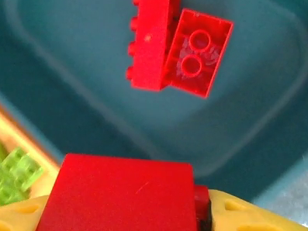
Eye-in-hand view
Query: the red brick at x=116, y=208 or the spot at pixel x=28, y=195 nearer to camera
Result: The closer one is the red brick at x=116, y=208.
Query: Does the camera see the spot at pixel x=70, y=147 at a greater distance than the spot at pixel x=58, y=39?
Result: no
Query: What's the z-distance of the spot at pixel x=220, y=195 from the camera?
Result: About 8.2 cm from the camera.
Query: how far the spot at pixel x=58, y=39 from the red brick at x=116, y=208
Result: About 19.6 cm, straight-line.
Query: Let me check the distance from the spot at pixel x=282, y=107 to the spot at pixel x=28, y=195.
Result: ~22.3 cm
